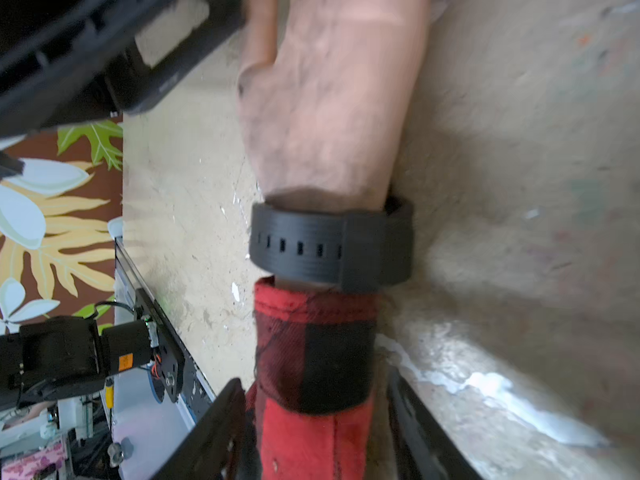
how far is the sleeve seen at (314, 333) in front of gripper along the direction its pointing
1.0 cm
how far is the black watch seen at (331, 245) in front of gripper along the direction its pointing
1.6 cm
